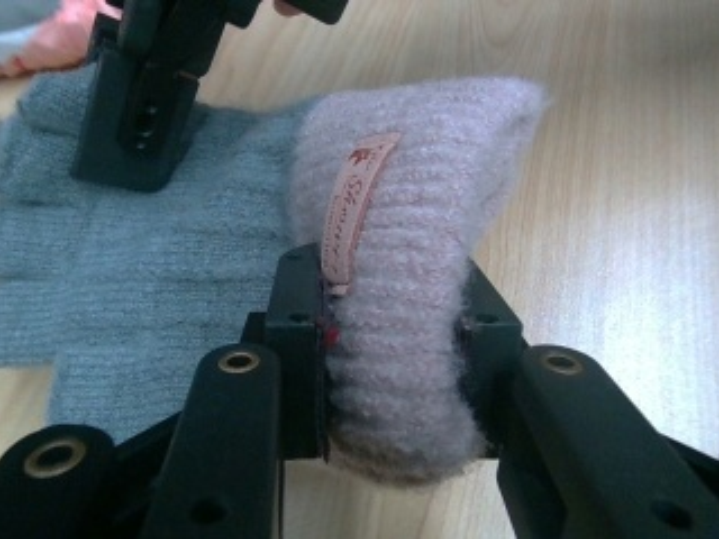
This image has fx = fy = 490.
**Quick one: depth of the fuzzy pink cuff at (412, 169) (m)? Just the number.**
0.093

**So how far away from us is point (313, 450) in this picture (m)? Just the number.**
0.077

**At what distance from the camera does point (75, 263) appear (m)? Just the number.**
0.141

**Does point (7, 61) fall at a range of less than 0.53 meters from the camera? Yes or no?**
Yes.

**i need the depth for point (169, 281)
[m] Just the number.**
0.132

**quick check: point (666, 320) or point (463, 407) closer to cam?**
point (463, 407)

